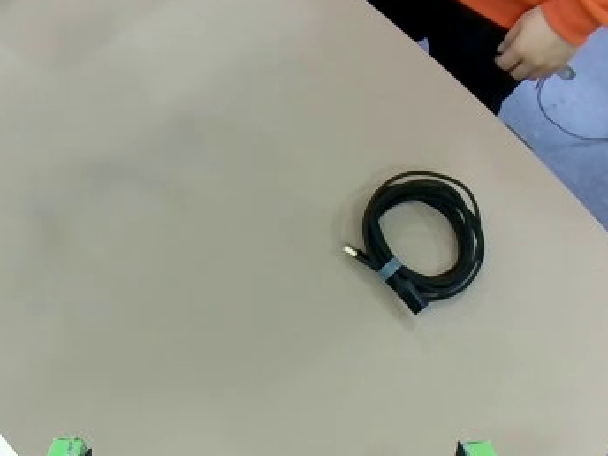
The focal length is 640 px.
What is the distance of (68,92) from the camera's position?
611 mm

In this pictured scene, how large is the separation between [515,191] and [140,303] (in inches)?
16.06

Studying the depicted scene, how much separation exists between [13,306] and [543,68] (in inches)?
28.97

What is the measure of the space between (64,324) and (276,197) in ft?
0.753

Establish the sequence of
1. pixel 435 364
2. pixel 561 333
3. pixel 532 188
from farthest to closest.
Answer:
pixel 532 188 → pixel 561 333 → pixel 435 364

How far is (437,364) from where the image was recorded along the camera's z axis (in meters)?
0.576

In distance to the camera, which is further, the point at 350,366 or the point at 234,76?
the point at 234,76

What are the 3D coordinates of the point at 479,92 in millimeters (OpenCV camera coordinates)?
(292, -226, 1023)

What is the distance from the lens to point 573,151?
191.6cm

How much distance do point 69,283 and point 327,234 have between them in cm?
24.2

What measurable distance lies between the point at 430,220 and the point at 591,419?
0.865ft

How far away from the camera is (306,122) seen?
651 millimetres

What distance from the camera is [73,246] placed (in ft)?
1.802

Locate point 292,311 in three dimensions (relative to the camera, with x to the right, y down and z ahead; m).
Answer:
(-0.010, 0.075, 0.567)

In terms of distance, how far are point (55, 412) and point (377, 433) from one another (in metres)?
0.278

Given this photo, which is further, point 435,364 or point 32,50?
point 32,50

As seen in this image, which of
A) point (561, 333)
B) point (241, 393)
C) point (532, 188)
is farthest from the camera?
point (532, 188)

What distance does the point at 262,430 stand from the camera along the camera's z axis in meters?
0.520

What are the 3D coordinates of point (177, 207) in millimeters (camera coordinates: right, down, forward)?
(-116, -20, 585)

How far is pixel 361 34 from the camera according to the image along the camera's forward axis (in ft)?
2.353

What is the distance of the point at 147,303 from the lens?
0.543 metres

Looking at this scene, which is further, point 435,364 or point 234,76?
point 234,76

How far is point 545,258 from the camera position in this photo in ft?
2.125
